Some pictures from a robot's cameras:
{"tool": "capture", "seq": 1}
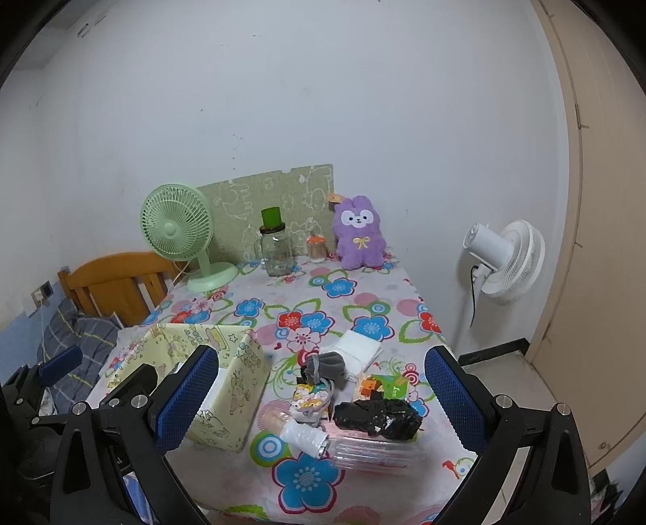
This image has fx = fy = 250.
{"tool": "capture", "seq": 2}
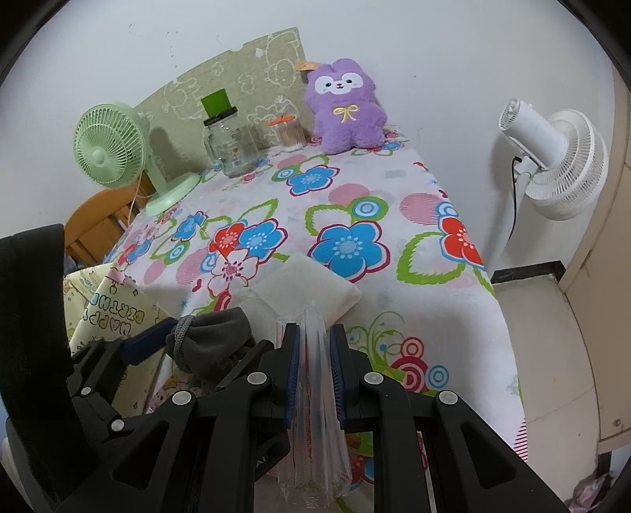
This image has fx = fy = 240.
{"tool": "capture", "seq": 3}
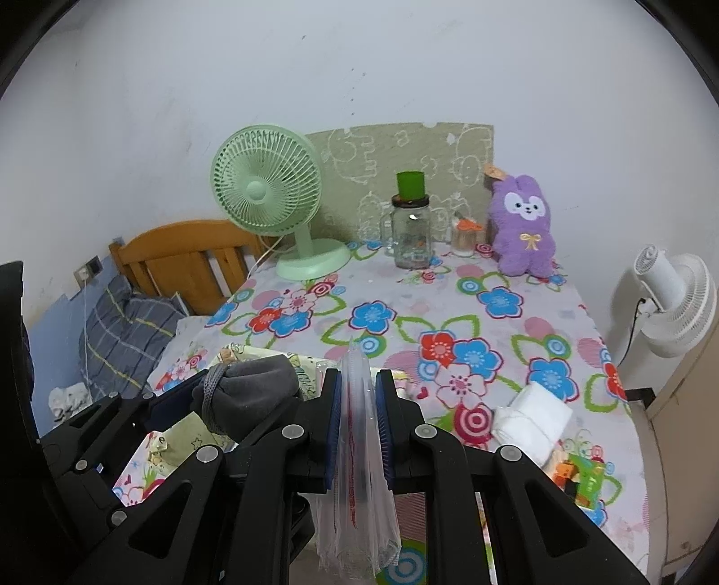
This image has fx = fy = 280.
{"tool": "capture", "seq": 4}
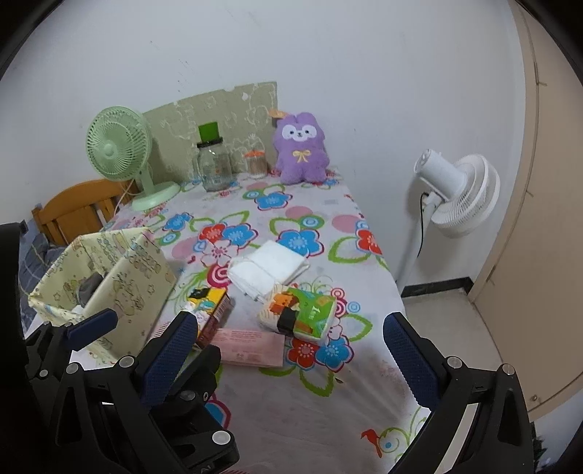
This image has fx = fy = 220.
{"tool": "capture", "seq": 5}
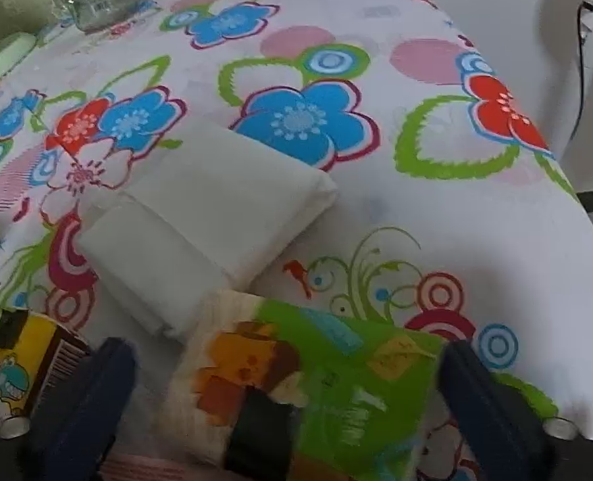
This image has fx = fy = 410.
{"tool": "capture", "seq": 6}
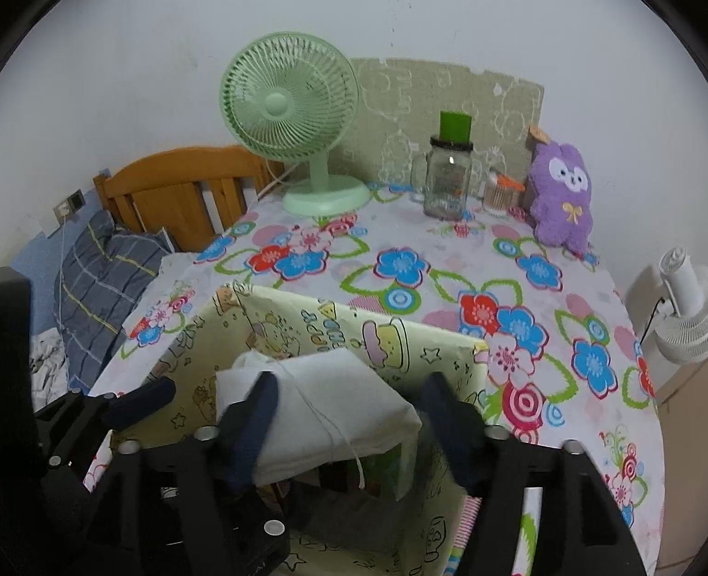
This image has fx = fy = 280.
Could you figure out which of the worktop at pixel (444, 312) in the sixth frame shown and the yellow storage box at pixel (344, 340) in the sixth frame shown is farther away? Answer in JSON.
{"result": "worktop"}
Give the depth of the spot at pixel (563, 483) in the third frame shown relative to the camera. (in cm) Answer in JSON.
{"result_cm": 16.4}
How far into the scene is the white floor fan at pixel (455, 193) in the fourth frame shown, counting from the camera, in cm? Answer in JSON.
{"result_cm": 50.5}
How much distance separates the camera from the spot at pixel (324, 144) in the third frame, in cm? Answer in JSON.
{"result_cm": 55.5}
